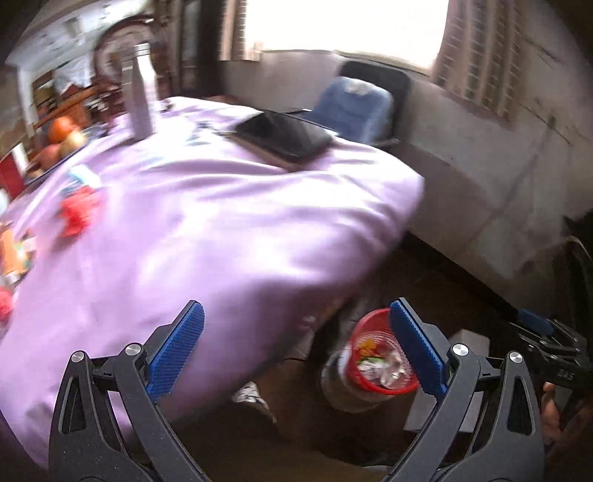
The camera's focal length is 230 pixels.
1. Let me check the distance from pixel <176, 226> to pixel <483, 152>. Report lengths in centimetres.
~100.3 cm
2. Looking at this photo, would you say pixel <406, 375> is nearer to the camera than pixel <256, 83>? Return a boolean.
true
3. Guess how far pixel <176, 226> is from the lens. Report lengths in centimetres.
17.8 cm from the camera.
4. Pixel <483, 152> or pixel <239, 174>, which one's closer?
Pixel <239, 174>, I think.
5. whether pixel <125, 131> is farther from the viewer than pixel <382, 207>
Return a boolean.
true
